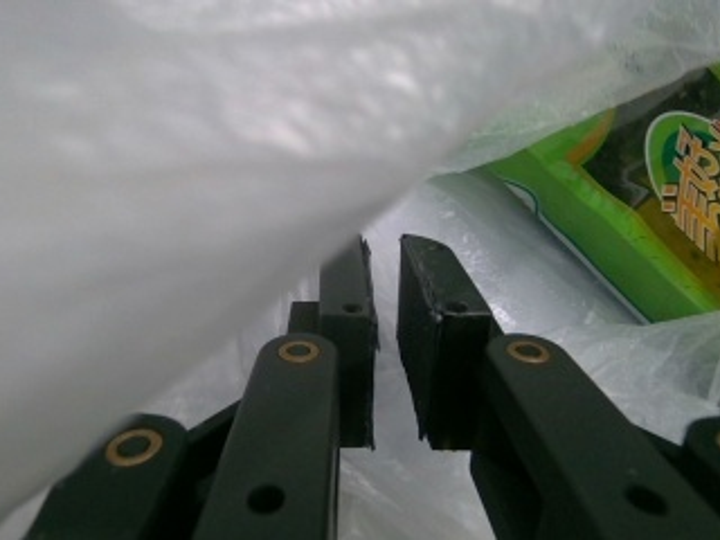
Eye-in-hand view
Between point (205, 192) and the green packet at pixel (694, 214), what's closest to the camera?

Point (205, 192).

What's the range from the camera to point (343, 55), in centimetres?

14.1 cm.

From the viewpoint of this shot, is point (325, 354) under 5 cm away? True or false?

False.

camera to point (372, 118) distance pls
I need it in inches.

5.6 in.

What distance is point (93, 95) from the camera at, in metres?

0.116 m.

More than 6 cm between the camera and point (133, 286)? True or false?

True.

